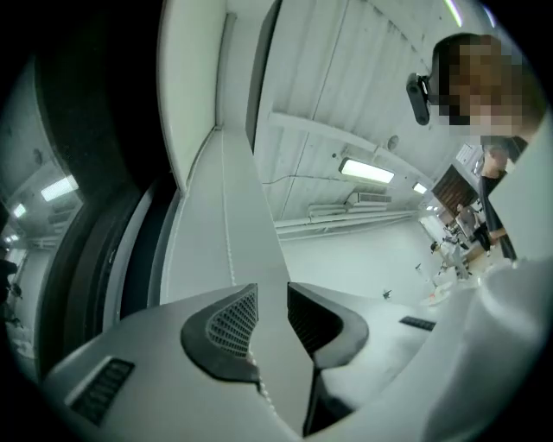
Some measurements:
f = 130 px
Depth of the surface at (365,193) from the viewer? 79.8 in.
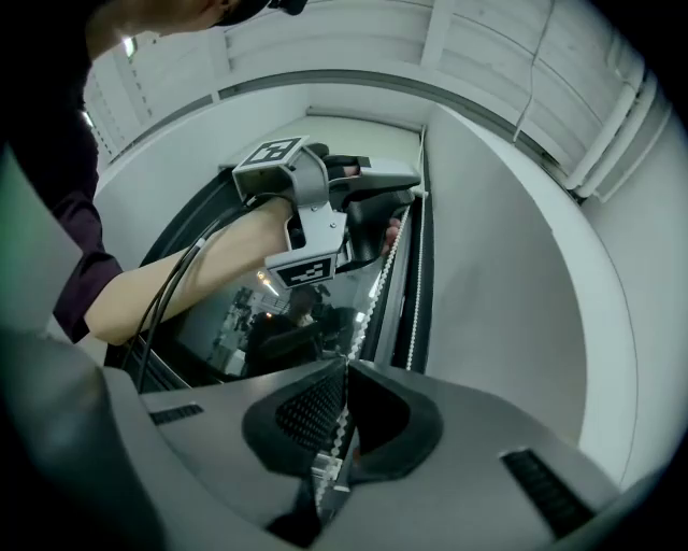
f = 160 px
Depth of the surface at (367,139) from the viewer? 22.8 in.
